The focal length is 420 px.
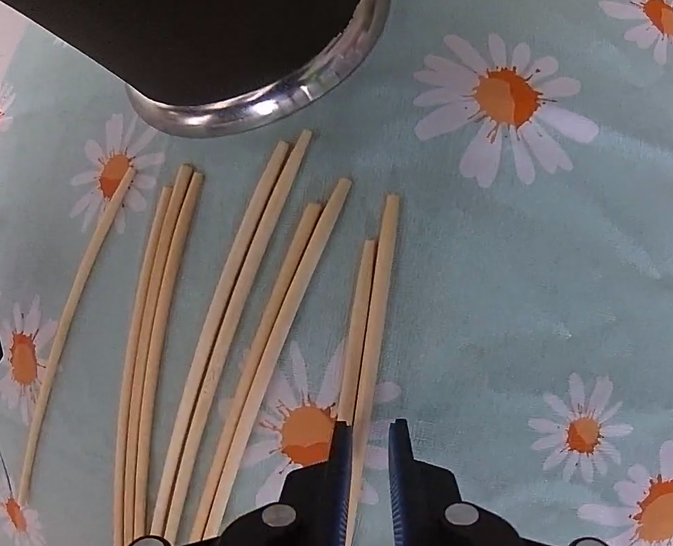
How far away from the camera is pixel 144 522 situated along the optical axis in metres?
0.14

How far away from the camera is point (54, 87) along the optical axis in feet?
0.59

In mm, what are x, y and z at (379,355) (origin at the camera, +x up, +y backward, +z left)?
(-26, -130, -13)

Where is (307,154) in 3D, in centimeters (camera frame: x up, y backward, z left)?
(4.1, -14.1, 1.0)

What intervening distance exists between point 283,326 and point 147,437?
0.07m

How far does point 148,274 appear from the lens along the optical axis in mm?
150

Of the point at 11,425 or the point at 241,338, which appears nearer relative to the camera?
the point at 241,338

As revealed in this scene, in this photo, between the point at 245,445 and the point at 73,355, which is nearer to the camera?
the point at 245,445

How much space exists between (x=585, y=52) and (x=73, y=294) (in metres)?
0.23

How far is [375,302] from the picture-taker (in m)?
0.13

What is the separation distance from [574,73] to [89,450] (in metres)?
0.25

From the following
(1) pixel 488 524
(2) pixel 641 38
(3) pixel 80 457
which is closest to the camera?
(1) pixel 488 524

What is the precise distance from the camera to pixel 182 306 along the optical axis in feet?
0.48

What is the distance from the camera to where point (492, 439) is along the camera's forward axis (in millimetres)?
121

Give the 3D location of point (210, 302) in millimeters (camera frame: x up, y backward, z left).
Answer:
(-9, -143, 44)

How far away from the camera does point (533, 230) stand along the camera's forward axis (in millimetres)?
123

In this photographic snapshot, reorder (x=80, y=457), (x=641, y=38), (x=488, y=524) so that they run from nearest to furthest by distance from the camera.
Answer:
1. (x=488, y=524)
2. (x=641, y=38)
3. (x=80, y=457)

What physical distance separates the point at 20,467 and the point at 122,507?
0.09 meters

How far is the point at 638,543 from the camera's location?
102 millimetres

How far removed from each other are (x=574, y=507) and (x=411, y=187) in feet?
0.40

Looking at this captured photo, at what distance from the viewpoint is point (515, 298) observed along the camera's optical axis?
12.3cm

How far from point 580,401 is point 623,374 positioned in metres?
0.02

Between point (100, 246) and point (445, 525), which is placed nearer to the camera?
point (445, 525)
